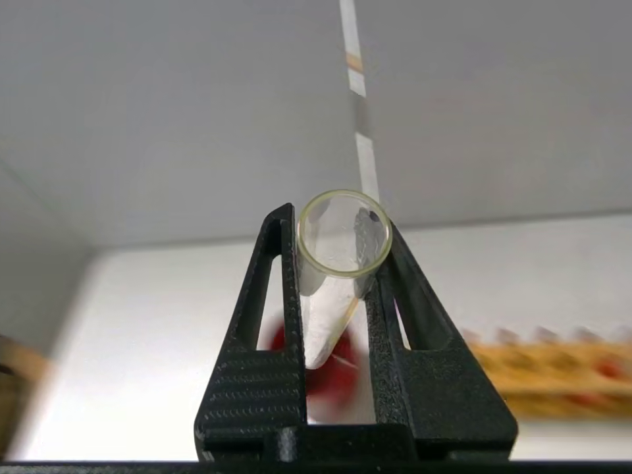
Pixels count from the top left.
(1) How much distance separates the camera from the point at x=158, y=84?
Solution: approx. 37.1 centimetres
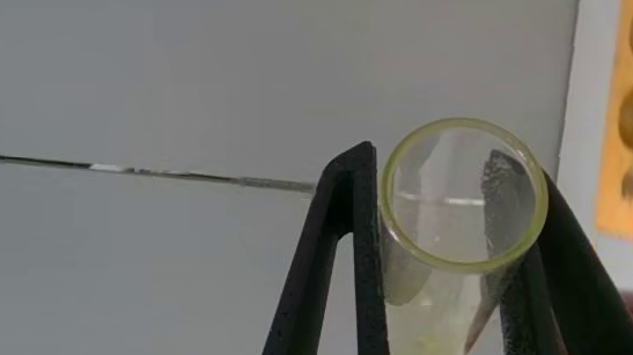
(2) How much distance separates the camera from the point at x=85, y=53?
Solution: approx. 39.9 centimetres
